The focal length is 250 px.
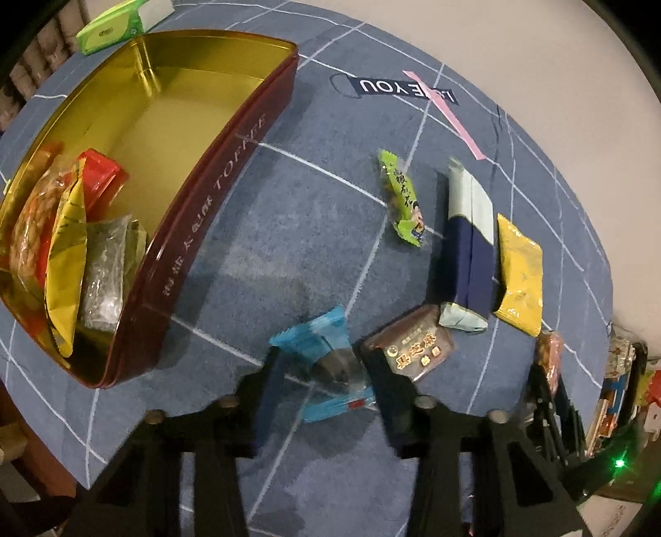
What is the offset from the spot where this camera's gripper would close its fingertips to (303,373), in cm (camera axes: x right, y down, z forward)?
(-1.2, 1.5, 0.6)

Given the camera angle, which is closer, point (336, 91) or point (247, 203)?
point (247, 203)

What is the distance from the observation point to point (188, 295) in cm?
12.9

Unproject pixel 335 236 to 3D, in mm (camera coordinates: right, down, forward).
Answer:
(5, -29, 152)

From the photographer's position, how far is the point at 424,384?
0.152m

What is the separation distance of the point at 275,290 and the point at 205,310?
41 mm

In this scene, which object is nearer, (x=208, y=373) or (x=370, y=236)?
(x=208, y=373)

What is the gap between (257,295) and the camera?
137 millimetres

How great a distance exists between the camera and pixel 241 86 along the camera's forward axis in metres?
0.150

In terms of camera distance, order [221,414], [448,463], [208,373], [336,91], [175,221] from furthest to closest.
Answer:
[336,91] → [208,373] → [175,221] → [221,414] → [448,463]

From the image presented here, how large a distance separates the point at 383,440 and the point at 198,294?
5.73 inches

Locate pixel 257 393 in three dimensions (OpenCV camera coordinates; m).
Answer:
(-0.024, 0.038, 0.081)

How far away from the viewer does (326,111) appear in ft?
0.542

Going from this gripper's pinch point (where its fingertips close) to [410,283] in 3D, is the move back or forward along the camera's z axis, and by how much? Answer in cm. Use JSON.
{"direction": "forward", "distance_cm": 2.8}

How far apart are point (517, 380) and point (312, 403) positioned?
19.0 centimetres

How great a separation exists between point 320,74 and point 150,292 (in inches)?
8.72

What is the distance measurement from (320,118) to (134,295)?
0.562ft

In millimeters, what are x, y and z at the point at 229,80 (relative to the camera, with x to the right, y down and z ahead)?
(-81, -171, 149)

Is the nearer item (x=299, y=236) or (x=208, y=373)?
(x=208, y=373)

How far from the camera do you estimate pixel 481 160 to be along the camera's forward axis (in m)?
0.198

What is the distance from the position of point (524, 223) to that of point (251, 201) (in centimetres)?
26.0

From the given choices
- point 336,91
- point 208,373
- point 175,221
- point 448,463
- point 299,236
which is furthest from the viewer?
point 336,91

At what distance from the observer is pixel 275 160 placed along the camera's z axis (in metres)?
0.151

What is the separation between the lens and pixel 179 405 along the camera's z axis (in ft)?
0.385

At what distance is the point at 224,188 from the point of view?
0.431 ft

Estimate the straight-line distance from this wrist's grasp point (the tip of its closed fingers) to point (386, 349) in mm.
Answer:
32

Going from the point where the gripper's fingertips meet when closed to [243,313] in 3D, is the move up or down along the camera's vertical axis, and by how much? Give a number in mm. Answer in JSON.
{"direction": "up", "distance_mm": 19}
